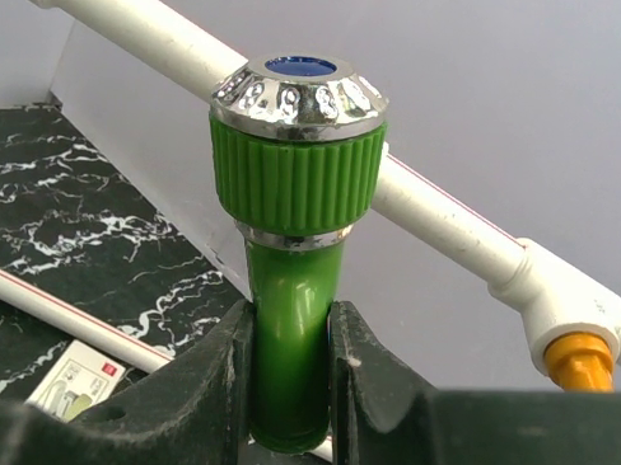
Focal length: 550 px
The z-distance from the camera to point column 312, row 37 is 67.9cm.
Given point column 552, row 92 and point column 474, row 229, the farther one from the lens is point column 552, row 92.
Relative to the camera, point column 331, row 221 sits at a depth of 11.7cm.
